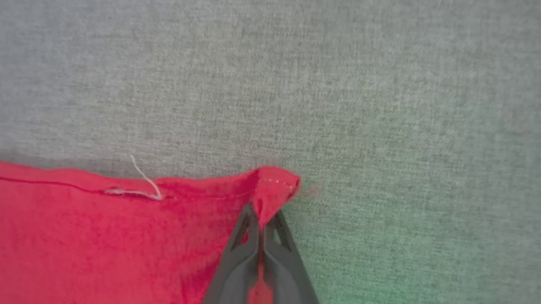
lens-to-spot at x=422, y=39 distance (cm) ... 10.5
more remote of the spot at x=313, y=112 and the spot at x=245, y=248 ... spot at x=313, y=112
the spot at x=114, y=80 camera range (cm) ... 11.2
the spot at x=113, y=71 depth value (cm) ... 11.3
the spot at x=422, y=39 to the spot at x=189, y=3 straight line (cm) ... 9.6
